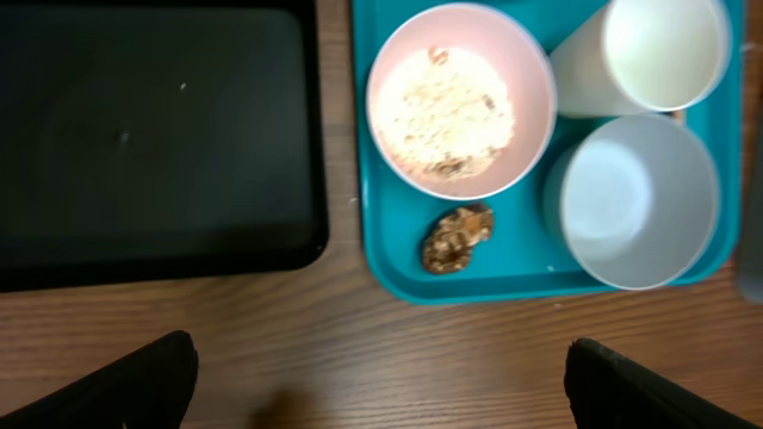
gripper to the black tray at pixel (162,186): go left or go right?
Answer: Left
What is the depth gap between the gripper fingertips and the black tray, along the approach direction only?
Answer: 171 mm
